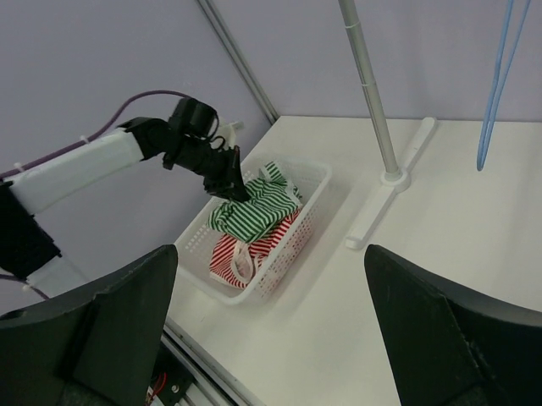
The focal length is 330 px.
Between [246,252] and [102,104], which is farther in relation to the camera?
[102,104]

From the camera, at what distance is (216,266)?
75.1 centimetres

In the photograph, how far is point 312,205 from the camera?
24.89 inches

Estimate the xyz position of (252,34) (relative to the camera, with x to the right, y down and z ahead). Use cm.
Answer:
(-5.8, -46.7, 89.2)

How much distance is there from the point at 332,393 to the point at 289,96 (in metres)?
0.813

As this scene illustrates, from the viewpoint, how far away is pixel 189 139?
585mm

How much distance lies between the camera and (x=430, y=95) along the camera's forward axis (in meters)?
0.728

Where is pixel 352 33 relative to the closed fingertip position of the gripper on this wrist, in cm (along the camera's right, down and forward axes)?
(11.4, -26.8, 32.2)

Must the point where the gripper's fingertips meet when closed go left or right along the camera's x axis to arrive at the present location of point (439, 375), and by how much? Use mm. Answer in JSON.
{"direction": "right", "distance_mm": 44}

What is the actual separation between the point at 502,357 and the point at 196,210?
39.86 inches

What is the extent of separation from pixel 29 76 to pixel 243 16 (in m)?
0.517

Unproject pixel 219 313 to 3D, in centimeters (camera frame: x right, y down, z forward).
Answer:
(-11.6, 22.7, 70.5)

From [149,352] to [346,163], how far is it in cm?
75.5

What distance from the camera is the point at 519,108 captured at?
0.640 m

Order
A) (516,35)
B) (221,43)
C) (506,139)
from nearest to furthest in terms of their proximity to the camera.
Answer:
(516,35)
(506,139)
(221,43)

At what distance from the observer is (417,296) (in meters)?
0.096

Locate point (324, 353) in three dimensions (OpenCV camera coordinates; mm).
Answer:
(84, 243, 547)

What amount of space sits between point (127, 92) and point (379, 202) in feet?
2.146

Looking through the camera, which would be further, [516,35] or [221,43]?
[221,43]

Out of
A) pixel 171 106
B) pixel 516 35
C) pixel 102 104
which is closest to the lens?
pixel 516 35

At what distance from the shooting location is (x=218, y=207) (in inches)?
28.42

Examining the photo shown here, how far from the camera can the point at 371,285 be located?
0.141 metres

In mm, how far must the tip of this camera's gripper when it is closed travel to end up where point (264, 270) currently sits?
446

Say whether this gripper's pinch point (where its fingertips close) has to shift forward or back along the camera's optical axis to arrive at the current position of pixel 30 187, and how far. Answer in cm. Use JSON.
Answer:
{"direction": "forward", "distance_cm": 28.7}

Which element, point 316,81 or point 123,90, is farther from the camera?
point 316,81

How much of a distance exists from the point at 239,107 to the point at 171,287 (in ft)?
3.228

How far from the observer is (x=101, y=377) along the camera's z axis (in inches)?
3.30
